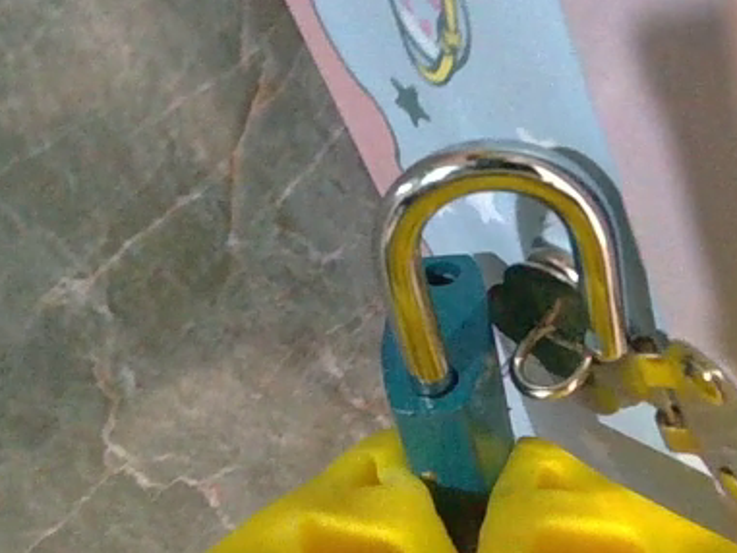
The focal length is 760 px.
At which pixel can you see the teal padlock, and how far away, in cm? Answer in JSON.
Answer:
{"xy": [428, 350], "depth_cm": 7.1}

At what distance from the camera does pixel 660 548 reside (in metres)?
0.066

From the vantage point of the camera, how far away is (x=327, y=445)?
5.04 inches

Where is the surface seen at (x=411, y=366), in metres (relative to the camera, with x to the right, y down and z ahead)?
(0.004, 0.008, 0.072)

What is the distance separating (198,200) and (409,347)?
4.6 centimetres

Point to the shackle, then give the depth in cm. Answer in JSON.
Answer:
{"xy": [498, 173], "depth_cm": 5.9}

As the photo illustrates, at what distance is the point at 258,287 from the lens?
11.3 centimetres

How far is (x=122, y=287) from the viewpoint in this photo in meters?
0.104

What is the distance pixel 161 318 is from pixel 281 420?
1.04 inches

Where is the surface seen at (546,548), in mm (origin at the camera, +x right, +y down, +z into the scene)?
(16, 25, 69)

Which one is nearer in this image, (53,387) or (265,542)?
(265,542)

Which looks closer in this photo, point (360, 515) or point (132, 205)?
point (360, 515)

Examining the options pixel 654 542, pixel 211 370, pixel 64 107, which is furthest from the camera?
pixel 211 370

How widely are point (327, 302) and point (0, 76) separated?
5.3cm

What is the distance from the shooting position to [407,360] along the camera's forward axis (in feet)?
0.236

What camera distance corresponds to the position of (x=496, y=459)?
79 mm

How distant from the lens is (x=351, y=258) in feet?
0.387

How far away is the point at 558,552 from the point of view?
0.070 m
